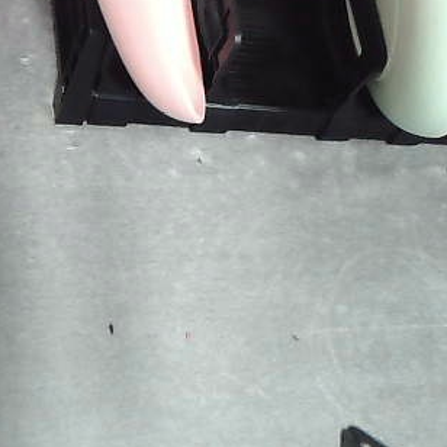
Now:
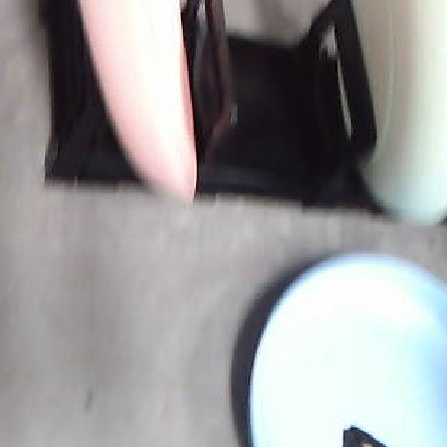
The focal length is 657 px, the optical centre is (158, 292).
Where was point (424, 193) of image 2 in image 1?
[437, 104]
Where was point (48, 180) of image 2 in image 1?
[58, 116]
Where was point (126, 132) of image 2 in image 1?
[130, 56]
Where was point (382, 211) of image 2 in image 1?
[395, 131]
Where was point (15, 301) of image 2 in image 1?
[32, 239]
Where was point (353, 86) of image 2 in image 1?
[360, 3]
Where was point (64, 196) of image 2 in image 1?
[75, 131]
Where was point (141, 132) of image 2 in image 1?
[144, 54]
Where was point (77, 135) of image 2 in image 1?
[82, 68]
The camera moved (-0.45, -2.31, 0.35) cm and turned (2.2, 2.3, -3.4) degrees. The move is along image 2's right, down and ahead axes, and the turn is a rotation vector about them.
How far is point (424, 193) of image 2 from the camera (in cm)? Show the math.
In image 1: (437, 104)
Lens distortion: small
Corrected for the turn = (437, 104) rotated by (-2.2, -2.3, 3.4) degrees = (413, 149)
Disparity in y = 149 - 193 = -44 px
Pixels from centre = 149 - 292 = -143 px
Depth = (focal length * move down - pixels from centre * move ahead) / disparity = (657 * (-2.31) - (-143) * 0.35) / (-44) = (-1517.67 - (-50.05)) / (-44) = -1467.62 / (-44) = 33.4 cm
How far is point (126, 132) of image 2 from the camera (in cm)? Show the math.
In image 1: (130, 56)
Lens distortion: small
Corrected for the turn = (130, 56) rotated by (-2.2, -2.3, 3.4) degrees = (117, 82)
Disparity in y = 82 - 132 = -50 px
Pixels from centre = 82 - 292 = -210 px
Depth = (focal length * move down - pixels from centre * move ahead) / disparity = (657 * (-2.31) - (-210) * 0.35) / (-50) = (-1517.67 - (-73.5)) / (-50) = -1444.17 / (-50) = 28.9 cm
